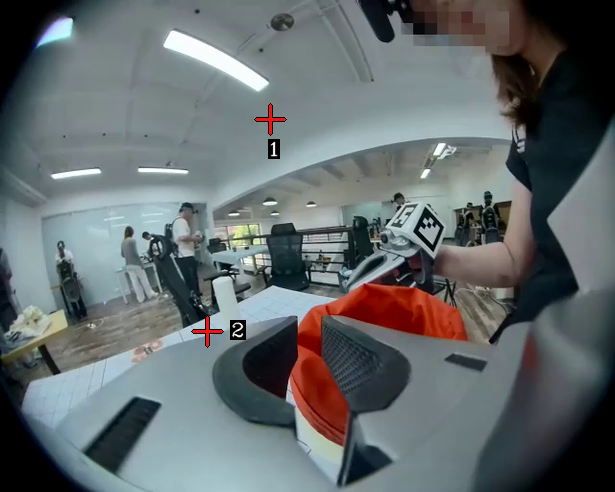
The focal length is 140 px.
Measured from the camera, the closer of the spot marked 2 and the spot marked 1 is the spot marked 2.
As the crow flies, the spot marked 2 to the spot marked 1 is 383.1 cm.
